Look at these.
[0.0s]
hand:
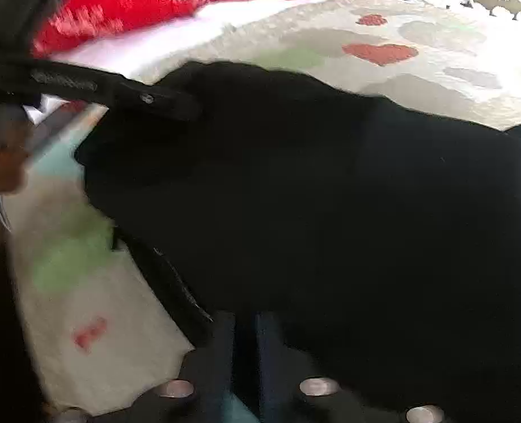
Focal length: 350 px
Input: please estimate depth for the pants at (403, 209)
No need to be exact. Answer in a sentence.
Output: That's 15 centimeters.
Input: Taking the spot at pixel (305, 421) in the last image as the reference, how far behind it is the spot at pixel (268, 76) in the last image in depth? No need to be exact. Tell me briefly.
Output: By about 16 centimeters.
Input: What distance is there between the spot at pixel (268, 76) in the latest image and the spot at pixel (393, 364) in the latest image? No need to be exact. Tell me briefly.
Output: Estimated: 20 centimeters.
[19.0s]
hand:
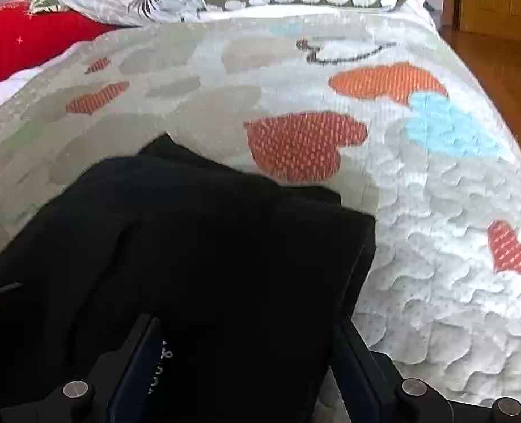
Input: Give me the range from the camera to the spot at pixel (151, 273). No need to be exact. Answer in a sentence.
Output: It's about 13 centimeters away.
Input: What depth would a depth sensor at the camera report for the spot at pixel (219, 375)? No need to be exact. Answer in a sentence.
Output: The spot at pixel (219, 375) sits about 10 centimeters away.
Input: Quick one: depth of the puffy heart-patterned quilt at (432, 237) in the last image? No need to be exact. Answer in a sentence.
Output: The puffy heart-patterned quilt at (432, 237) in the last image sits about 18 centimeters away.
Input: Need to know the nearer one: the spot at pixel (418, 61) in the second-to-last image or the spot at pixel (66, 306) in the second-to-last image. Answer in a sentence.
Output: The spot at pixel (66, 306) in the second-to-last image is closer.
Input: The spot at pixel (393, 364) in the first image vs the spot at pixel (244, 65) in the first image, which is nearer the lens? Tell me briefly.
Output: Closer: the spot at pixel (393, 364) in the first image
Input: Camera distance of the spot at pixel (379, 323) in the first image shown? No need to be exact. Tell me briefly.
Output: Close to 12 centimeters.
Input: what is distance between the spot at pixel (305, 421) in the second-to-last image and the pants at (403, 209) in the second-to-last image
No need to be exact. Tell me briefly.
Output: About 11 centimeters, straight-line.
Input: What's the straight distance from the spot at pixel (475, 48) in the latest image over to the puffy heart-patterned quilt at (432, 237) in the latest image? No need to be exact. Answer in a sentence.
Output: The distance is about 238 centimeters.
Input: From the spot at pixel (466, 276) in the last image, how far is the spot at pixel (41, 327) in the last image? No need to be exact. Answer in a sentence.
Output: It comes to 21 centimeters.
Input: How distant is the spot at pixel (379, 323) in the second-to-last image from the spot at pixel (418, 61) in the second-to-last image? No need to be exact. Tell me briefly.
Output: ~33 centimeters
